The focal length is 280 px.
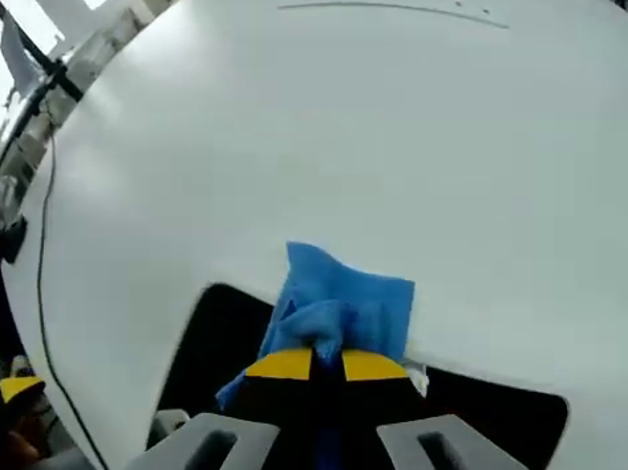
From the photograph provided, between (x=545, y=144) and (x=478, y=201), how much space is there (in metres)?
0.085

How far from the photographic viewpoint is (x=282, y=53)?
24.0 cm

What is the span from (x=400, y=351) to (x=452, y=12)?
1.165 feet

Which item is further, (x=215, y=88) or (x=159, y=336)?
(x=215, y=88)

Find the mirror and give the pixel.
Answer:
[214,336]

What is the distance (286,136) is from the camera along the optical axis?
0.195 metres

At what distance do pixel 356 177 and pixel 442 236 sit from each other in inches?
2.51

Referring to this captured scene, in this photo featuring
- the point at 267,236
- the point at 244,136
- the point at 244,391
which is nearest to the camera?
the point at 244,391

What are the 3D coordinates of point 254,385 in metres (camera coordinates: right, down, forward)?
(-0.018, 0.047, 0.077)

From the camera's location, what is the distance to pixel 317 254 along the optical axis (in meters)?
0.128

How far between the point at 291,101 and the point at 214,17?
32.0cm

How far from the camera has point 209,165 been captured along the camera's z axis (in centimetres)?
20.3

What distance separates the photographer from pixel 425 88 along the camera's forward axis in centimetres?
18.4

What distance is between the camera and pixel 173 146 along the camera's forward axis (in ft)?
0.735

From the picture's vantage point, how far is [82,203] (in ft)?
0.788

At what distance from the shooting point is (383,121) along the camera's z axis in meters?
0.181

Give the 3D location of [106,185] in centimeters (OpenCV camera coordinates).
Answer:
(-22.2, -5.1, 23.6)

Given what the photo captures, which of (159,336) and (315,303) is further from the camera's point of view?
(159,336)

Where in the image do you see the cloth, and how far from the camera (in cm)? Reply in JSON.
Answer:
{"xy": [345, 303], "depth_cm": 11.4}
